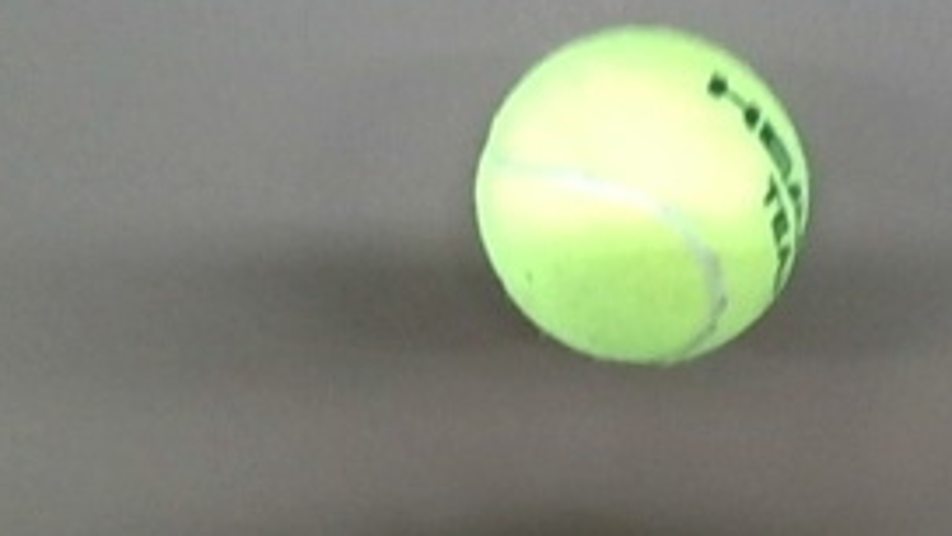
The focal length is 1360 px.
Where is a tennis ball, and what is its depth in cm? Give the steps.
Position in the image: (645, 187)
Endpoints: (477, 196), (810, 196)
Size in pixels = 810 - 477 = 333 px
Physical size ≈ 6.4 cm
Depth = focal length × physical size / size in pixels = 1360 × 6.4 / 333 = 26.1 cm
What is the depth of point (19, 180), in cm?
29.5
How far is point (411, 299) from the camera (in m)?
0.30
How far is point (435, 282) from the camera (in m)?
0.30
